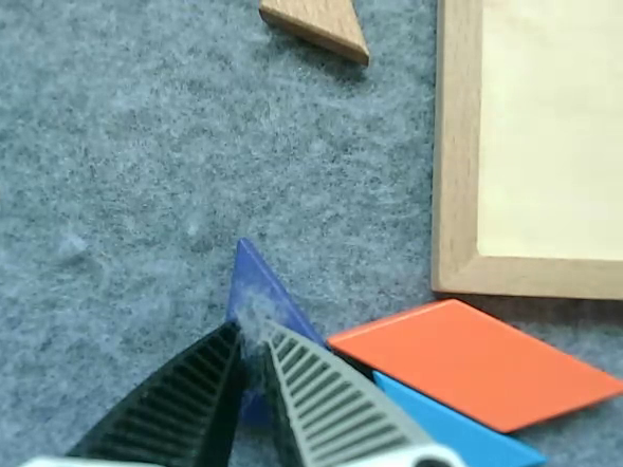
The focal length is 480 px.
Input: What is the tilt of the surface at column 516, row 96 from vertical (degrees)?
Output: 89 degrees
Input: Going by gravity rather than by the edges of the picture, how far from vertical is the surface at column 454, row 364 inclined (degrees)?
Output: 88 degrees
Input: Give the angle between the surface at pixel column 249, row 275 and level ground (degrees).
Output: 20 degrees
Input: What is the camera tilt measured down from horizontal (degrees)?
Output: 83 degrees
